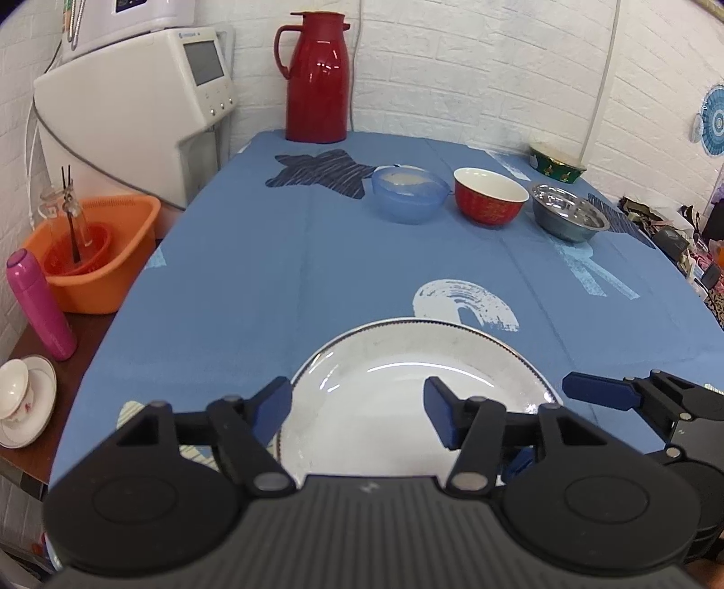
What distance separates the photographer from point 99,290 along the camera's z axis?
41.7 centimetres

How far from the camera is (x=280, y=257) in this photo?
1.114ft

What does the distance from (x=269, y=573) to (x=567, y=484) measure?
0.188ft

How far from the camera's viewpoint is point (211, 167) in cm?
71.4

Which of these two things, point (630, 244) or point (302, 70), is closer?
point (630, 244)

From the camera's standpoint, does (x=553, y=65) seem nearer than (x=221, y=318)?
No

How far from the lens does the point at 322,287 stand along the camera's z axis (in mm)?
313

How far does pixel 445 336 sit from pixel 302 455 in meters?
0.13

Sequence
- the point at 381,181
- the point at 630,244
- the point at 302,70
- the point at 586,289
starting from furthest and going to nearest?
the point at 302,70 > the point at 630,244 > the point at 381,181 > the point at 586,289

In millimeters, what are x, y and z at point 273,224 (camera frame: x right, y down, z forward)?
(-119, -91, 385)

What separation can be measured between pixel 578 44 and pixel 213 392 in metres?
1.05

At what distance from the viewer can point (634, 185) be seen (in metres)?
0.85

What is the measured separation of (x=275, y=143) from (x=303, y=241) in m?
0.39

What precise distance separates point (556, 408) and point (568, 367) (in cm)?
22.0

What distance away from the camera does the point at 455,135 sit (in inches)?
30.31

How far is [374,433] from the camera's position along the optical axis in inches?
7.95

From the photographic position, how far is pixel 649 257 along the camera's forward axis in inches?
18.95

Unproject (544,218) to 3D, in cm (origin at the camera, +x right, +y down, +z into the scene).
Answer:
(25.3, -12.3, 44.7)

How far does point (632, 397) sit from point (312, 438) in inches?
7.90

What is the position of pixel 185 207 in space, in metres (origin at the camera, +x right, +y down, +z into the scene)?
(-0.394, -0.195, 0.608)

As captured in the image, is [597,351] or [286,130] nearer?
[597,351]

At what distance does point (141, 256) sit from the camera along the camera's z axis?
49.0 cm

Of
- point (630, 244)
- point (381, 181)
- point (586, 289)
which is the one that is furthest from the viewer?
point (630, 244)
